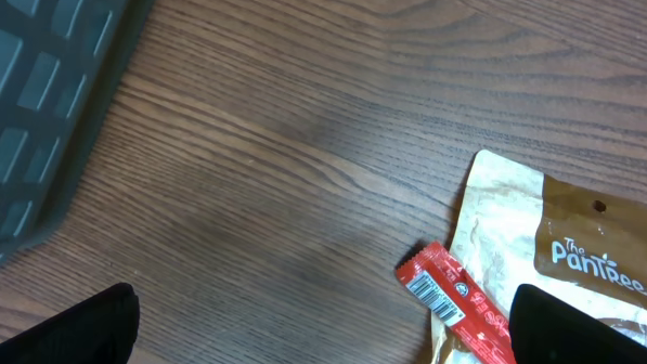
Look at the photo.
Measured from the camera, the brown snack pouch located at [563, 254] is 20.0 cm away.
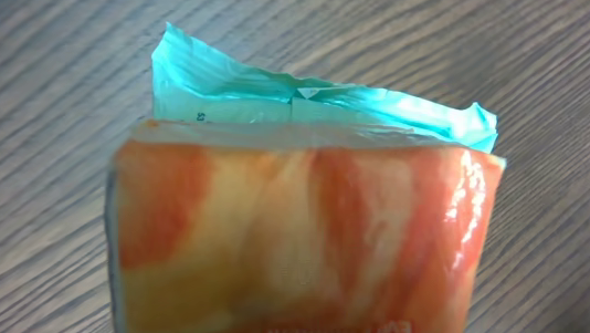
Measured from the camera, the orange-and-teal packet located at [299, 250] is 4.8 cm away.
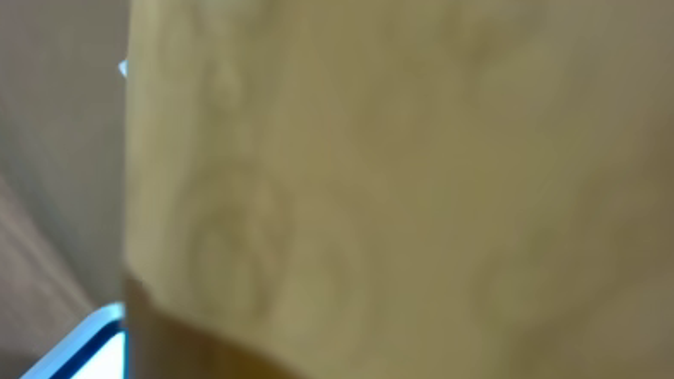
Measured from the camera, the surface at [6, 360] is 27.1 cm away.
